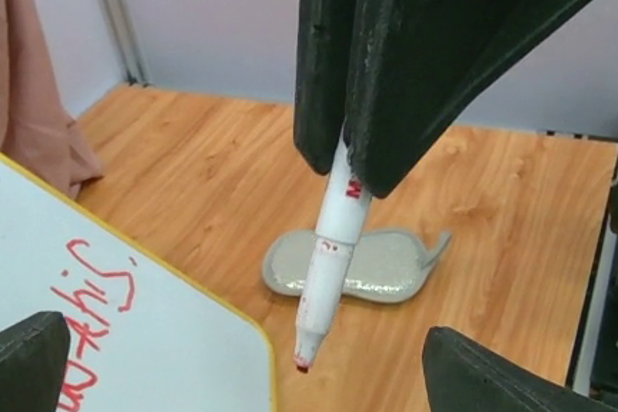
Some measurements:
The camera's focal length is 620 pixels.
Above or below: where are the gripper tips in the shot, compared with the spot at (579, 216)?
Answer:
below
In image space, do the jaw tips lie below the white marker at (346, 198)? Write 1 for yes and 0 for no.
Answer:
1
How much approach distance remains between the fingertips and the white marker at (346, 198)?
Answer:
10mm
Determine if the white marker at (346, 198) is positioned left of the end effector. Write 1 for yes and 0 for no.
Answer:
0
